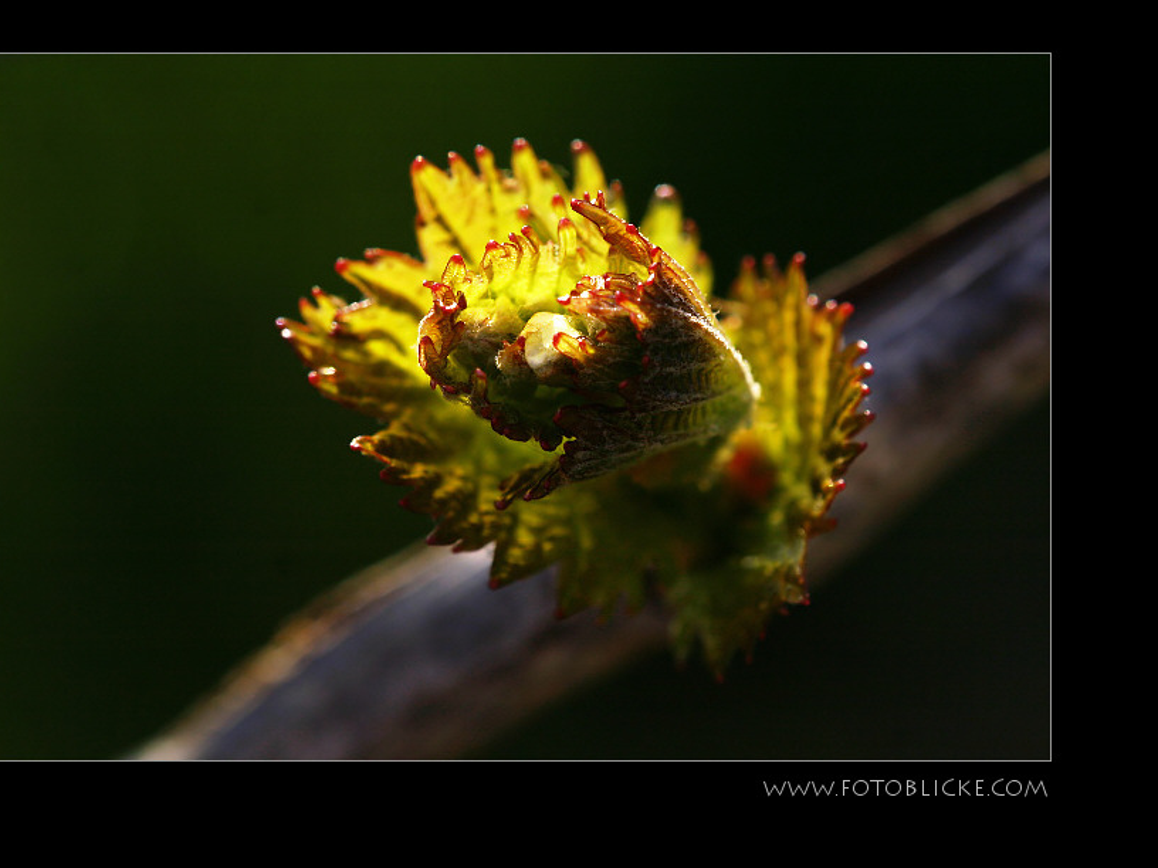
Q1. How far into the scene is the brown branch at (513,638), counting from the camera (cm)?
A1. 8.8 cm

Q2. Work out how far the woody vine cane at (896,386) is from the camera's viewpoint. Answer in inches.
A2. 3.2 in

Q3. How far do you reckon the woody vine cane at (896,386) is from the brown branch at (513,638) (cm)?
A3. 2.8 cm

